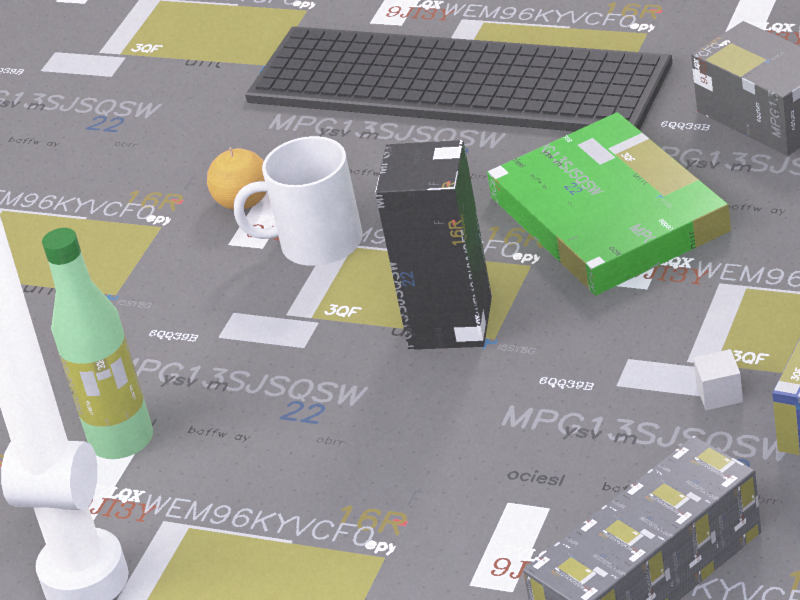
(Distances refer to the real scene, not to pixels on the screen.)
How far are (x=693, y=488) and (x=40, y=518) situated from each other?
538 millimetres

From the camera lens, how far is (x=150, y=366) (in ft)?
7.82

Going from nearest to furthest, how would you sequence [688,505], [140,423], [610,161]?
[688,505]
[140,423]
[610,161]

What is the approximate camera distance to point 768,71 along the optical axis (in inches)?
97.17

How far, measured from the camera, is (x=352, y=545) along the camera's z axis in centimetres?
215.2

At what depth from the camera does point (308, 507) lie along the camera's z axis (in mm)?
2198

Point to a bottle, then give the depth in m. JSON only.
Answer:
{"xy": [95, 354], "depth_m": 2.213}

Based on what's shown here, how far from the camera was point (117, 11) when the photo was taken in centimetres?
289.2

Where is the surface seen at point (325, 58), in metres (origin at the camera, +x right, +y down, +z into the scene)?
(-0.080, -0.259, 2.720)

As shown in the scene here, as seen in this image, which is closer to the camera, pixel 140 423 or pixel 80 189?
pixel 140 423

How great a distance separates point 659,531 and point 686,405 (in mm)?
239

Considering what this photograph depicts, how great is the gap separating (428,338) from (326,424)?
0.13 m

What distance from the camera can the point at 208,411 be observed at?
2.32m

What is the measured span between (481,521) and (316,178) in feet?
1.59

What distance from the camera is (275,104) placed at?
2687 mm

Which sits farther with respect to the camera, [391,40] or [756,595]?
[391,40]

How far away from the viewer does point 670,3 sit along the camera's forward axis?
2.72 meters

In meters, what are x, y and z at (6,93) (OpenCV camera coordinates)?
(-0.434, -0.228, 2.795)
